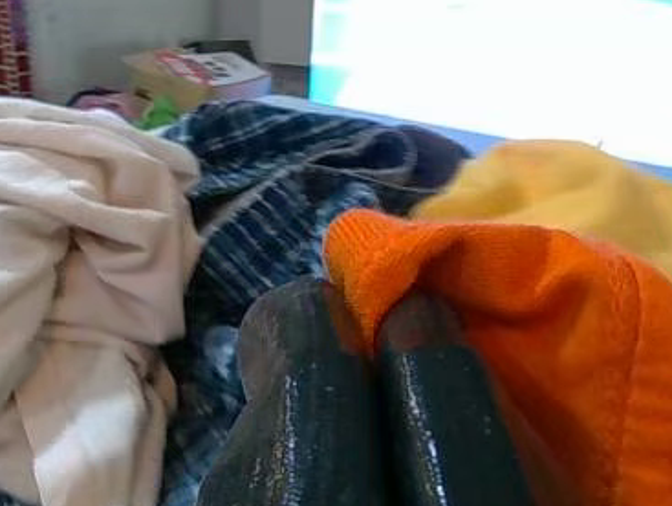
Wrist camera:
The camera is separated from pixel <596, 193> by 0.250 metres.
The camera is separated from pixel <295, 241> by 0.279 metres.
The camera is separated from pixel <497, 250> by 0.088 metres.
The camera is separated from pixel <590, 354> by 0.084 metres.
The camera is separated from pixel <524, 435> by 0.065 metres.
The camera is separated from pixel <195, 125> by 0.377 metres.
